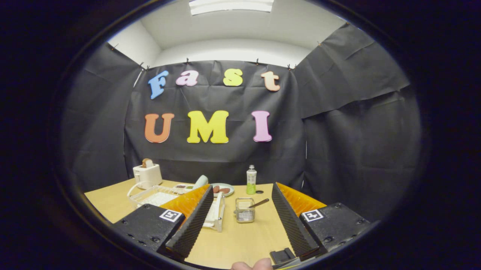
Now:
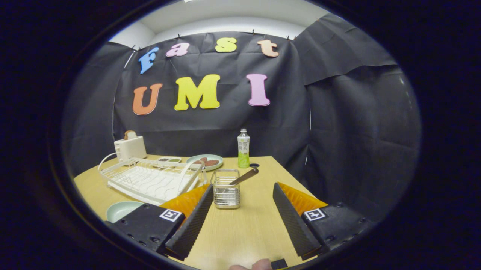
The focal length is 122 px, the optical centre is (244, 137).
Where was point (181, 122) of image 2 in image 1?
[193, 154]
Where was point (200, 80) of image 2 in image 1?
[211, 115]
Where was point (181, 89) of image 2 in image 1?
[193, 123]
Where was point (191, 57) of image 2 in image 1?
[201, 89]
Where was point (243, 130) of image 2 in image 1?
[251, 166]
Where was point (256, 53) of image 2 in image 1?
[260, 87]
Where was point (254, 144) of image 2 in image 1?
[259, 175]
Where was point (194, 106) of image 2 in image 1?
[205, 140]
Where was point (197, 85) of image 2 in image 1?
[207, 120]
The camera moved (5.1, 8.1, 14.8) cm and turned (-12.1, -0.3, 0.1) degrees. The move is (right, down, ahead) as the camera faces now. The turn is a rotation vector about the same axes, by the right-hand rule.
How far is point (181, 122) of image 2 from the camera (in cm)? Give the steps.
Same point in image 1: (193, 154)
Lens distortion: too large to triangulate
Depth: about 79.1 cm
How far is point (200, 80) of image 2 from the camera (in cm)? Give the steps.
Same point in image 1: (211, 115)
Lens distortion: too large to triangulate
Depth: about 78.2 cm
